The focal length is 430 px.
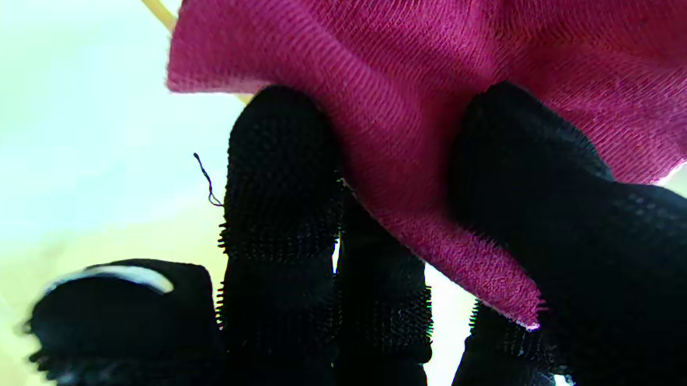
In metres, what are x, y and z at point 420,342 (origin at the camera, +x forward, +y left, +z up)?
(0.105, -0.020, -0.038)

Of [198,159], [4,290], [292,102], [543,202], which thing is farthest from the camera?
[198,159]

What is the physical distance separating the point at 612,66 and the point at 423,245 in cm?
5.9

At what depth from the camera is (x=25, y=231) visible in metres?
0.310

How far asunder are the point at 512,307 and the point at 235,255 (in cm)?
6.4

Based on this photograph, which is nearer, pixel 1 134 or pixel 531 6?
pixel 531 6

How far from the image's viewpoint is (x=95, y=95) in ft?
1.130

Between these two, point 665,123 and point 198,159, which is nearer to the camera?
point 665,123

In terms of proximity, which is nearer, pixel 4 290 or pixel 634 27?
pixel 634 27

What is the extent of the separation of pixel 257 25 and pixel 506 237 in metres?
0.065

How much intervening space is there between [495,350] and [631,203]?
0.057 meters

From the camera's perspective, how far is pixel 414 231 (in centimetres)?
9.6

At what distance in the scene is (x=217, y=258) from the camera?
0.353 m

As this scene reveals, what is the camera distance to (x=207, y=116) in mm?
371

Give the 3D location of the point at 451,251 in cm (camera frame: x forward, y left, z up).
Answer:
(9.5, -2.5, -1.3)

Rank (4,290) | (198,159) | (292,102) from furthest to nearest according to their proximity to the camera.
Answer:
1. (198,159)
2. (4,290)
3. (292,102)

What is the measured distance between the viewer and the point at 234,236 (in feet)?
0.295

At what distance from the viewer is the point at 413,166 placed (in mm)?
92

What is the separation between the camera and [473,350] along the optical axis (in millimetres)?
102

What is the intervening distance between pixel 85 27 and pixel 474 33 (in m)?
0.345

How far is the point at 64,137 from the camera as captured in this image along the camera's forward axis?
33.2cm

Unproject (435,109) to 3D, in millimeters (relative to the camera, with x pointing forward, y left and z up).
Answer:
(98, -21, 19)
